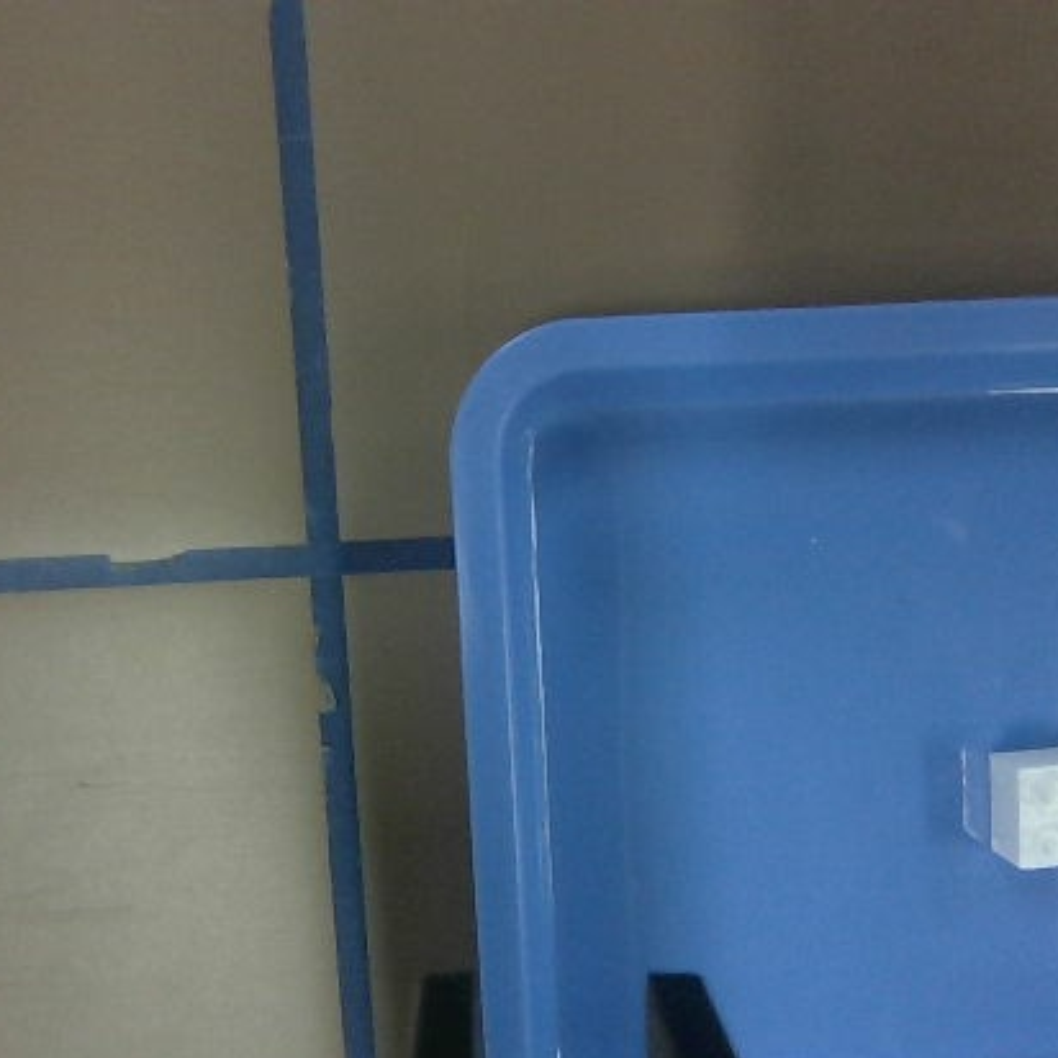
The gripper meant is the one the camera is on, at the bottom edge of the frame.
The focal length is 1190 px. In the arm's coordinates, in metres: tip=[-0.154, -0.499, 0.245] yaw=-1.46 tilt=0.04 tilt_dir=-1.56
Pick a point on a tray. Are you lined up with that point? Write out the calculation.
Tray: pixel (794, 563)
Where the gripper would land: (481, 735)
Gap right in the image ≈ 0.107 m
Gap up in the image ≈ 0.049 m
Image right, in the arm's axes = (cos(yaw), sin(yaw)) = (cos(-1.46), sin(-1.46)) = (0.111, -0.994)
Image up, in the arm's axes = (-sin(yaw), cos(yaw)) = (0.994, 0.111)
Move = gap right · image right + gap up · image up = 0.107 · (0.111, -0.994) + 0.049 · (0.994, 0.111) = (0.061, -0.101) m
Target = tip + move = (-0.154, -0.499) + (0.061, -0.101) = (-0.093, -0.600) m
Length of the move = √(0.061² + (-0.101)²) = 0.118 m
Lined up (within 0.02 m)? 0.118 ≥ 0.02, so no
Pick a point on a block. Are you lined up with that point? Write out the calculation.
Block: pixel (1056, 797)
Where the gripper would land: (481, 735)
Gap right in the image ≈ 0.189 m
Gap up in the image ≈ -0.027 m
Image right, in the arm's axes = (cos(yaw), sin(yaw)) = (cos(-1.46), sin(-1.46)) = (0.111, -0.994)
Image up, in the arm's axes = (-sin(yaw), cos(yaw)) = (0.994, 0.111)
Move = gap right · image right + gap up · image up = 0.189 · (0.111, -0.994) + (-0.027) · (0.994, 0.111) = (-0.006, -0.191) m
Target = tip + move = (-0.154, -0.499) + (-0.006, -0.191) = (-0.160, -0.690) m
Length of the move = √((-0.006)² + (-0.191)²) = 0.191 m
Lined up (within 0.02 m)? 0.191 ≥ 0.02, so no
